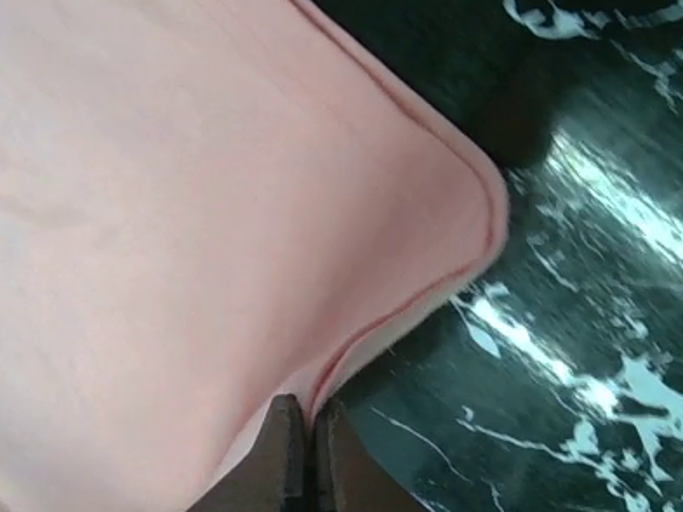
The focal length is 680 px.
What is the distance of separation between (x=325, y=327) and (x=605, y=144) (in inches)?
4.62

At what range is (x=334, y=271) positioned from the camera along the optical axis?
240 mm

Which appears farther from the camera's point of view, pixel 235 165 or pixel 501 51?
pixel 235 165

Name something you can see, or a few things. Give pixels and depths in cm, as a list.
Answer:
- hem (494, 217): 20.4 cm

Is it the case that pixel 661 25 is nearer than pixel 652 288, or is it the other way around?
pixel 661 25

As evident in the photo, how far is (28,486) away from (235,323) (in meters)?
0.343

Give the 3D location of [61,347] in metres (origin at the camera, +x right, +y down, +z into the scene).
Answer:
(-0.154, 0.051, 0.367)

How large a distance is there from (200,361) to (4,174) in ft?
0.400

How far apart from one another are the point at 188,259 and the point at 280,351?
53 millimetres

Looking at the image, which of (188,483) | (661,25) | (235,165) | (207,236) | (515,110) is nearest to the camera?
(661,25)

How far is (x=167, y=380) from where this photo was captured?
333 mm

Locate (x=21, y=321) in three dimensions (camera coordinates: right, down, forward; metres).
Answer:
(-0.180, 0.037, 0.374)

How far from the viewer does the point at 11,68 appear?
26.4 cm

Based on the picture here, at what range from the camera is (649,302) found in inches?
7.96

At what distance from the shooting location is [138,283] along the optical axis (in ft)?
0.989

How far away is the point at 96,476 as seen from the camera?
17.20 inches

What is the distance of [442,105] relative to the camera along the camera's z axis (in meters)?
0.197

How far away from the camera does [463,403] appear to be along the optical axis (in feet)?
0.856
